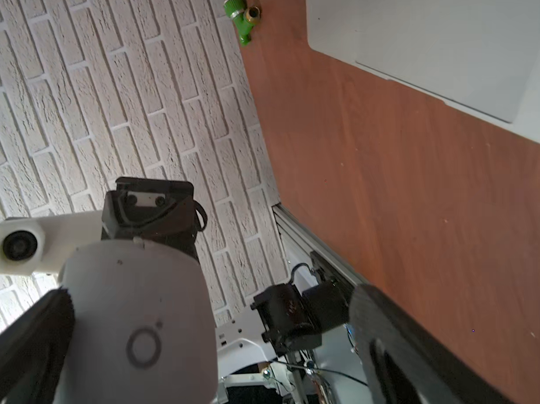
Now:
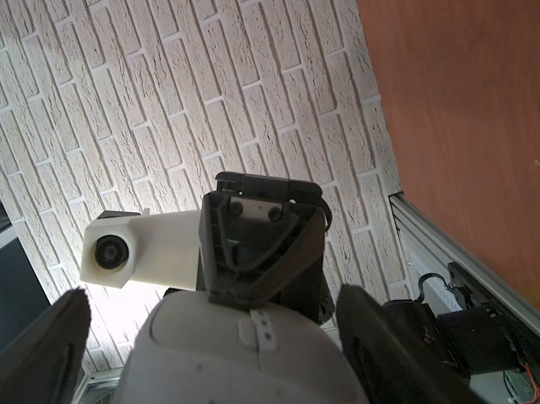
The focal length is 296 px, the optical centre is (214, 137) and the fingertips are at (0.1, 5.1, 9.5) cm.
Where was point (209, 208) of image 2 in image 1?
[111, 199]
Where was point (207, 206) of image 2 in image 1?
[109, 199]
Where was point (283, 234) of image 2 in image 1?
[164, 209]
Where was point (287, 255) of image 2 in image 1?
[164, 218]
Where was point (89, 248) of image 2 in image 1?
out of view
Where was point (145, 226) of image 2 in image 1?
[52, 223]
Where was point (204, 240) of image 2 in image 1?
[105, 217]
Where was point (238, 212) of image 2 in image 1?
[133, 202]
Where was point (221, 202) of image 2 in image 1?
[120, 194]
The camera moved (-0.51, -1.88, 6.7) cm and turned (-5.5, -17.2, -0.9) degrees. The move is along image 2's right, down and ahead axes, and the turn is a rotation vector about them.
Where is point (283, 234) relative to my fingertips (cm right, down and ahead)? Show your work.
Match in image 1: (164, 209)
Lens distortion: small
Corrected for the turn = (164, 209) rotated by (5.5, 17.2, 0.9) degrees = (253, 179)
Parallax in y = 179 - 234 = -55 px
Pixels from centre = 179 - 137 = 42 px
Depth = (focal length * move down - pixels from centre * move ahead) / parallax = (296 * (-1.88) - 42 * 6.7) / (-55) = (-556.48 - 281.4) / (-55) = -837.88 / (-55) = 15.2 cm
Right of the camera ≈ 3.6 cm
Down from the camera ≈ 4.7 cm
From the fingertips = (right, down, depth) - fingertips = (3.6, 4.7, 15.2) - (0.1, 5.1, 9.5) = (3.5, -0.4, 5.7) cm
Between the fingers? no
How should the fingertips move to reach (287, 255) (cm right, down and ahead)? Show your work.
Match in image 1: (164, 218)
Lens distortion: small
Corrected for the turn = (164, 218) rotated by (5.5, 17.2, 0.9) degrees = (253, 188)
Parallax in y = 188 - 255 = -67 px
Pixels from centre = 188 - 137 = 51 px
Depth = (focal length * move down - pixels from centre * move ahead) / parallax = (296 * (-1.88) - 51 * 6.7) / (-67) = (-556.48 - 341.7) / (-67) = -898.18 / (-67) = 13.4 cm
Right of the camera ≈ 3.3 cm
Down from the camera ≈ 5.0 cm
From the fingertips = (right, down, depth) - fingertips = (3.3, 5.0, 13.4) - (0.1, 5.1, 9.5) = (3.2, -0.1, 3.9) cm
Between the fingers? no
